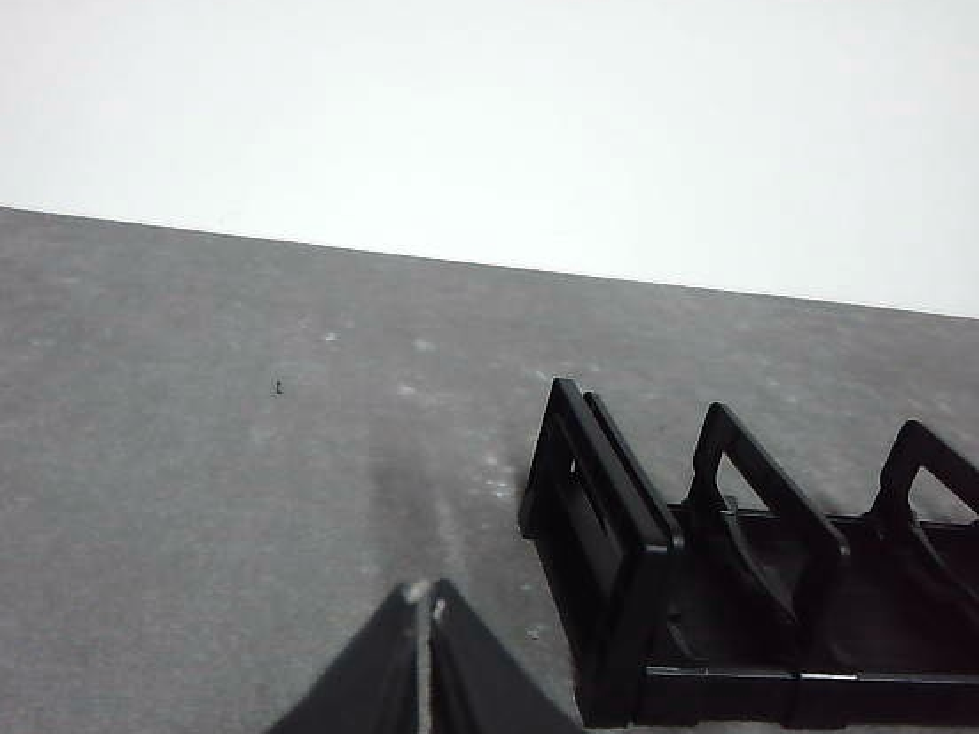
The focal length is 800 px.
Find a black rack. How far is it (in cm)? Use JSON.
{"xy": [708, 609], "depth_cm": 33.9}
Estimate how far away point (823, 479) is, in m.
0.466
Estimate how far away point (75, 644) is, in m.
0.279
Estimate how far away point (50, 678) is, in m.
0.265
